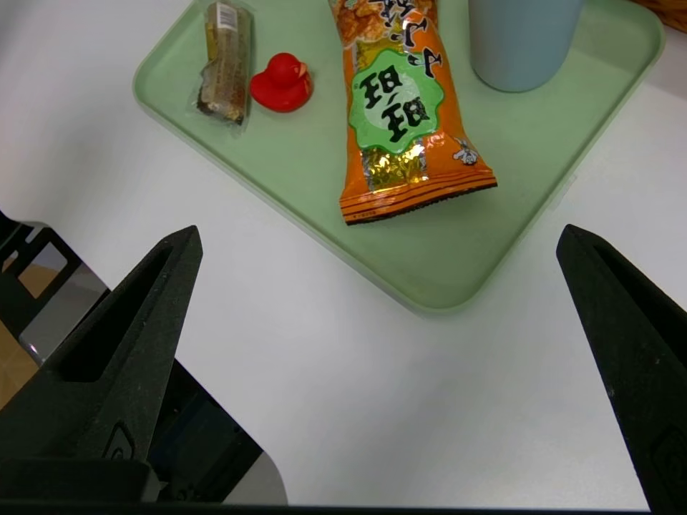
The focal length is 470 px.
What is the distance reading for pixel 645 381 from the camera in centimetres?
8.2

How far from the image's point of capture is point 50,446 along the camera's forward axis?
0.200 feet

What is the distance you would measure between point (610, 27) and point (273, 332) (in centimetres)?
33.8

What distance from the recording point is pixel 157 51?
448mm

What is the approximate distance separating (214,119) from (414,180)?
202mm

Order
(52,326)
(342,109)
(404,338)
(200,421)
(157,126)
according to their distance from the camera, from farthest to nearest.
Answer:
(52,326) > (200,421) > (157,126) > (342,109) > (404,338)

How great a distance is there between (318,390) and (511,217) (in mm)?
182

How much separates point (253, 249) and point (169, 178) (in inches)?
4.47

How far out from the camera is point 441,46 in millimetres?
331

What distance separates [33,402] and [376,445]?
26.8cm

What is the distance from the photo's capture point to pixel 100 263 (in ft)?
1.332

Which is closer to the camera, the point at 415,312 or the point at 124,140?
the point at 415,312

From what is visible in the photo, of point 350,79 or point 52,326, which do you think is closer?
point 350,79

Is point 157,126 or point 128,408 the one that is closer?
point 128,408

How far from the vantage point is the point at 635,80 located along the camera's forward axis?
0.328 meters

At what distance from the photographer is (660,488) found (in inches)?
3.09

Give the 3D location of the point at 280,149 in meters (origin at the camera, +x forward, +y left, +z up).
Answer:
(0.388, 0.053, 0.090)

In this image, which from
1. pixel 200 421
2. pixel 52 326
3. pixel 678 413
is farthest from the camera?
pixel 52 326

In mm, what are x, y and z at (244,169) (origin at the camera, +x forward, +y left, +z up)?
(393, 84, 75)

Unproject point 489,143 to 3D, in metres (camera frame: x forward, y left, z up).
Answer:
(0.342, -0.107, 0.084)

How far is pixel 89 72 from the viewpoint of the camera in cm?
48.0

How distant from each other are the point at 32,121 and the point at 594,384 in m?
0.565

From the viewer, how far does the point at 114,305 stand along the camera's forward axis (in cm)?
8.8
